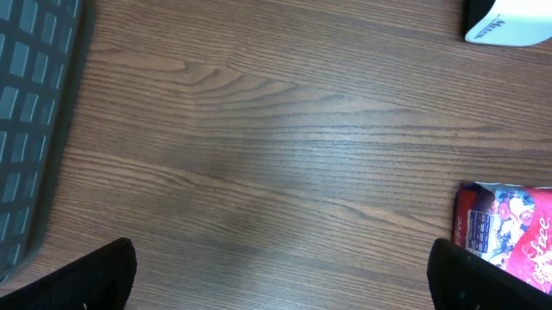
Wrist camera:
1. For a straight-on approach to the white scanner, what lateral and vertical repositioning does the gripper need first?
right by 23.8 centimeters, up by 7.0 centimeters
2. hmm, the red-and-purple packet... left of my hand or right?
right
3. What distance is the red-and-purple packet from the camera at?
~26.5 centimeters
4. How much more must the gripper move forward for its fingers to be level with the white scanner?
~24.3 centimeters
